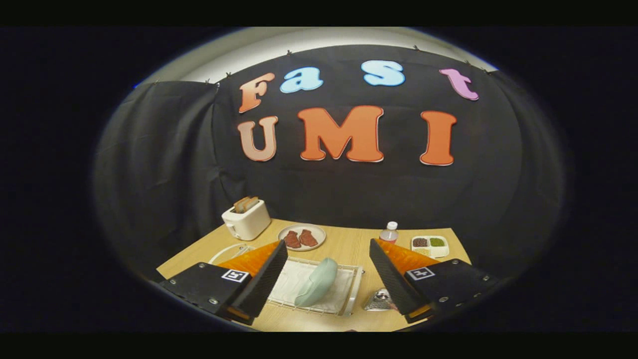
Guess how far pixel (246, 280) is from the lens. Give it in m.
0.075 m.
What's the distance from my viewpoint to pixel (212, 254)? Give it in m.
0.557 m.
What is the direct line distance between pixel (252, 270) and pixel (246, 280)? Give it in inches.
0.6 in.
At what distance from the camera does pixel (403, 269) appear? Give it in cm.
8.6 cm.
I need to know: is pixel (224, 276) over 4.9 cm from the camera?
Yep.
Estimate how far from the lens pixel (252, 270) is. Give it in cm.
9.1 cm.
